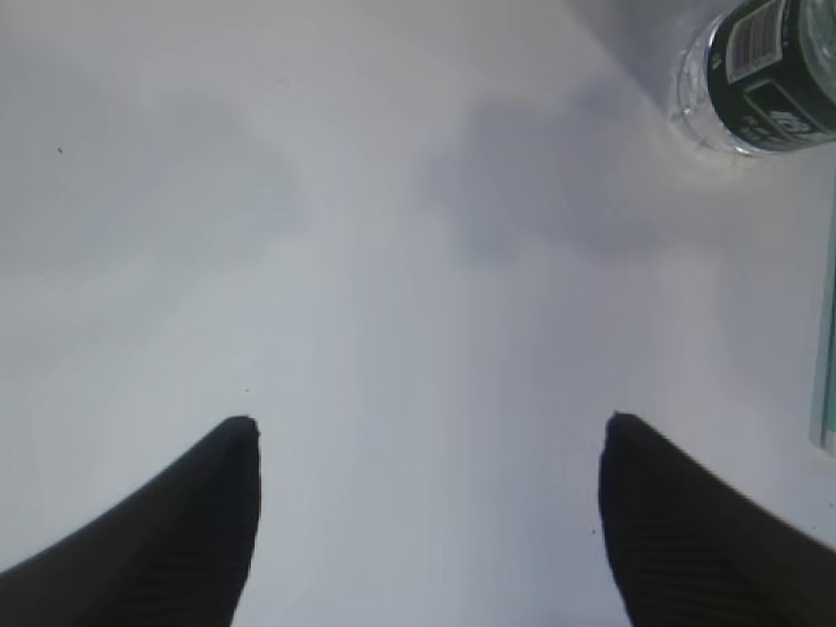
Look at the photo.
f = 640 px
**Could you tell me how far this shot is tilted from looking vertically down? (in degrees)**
7

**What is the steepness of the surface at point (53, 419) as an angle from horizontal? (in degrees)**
0

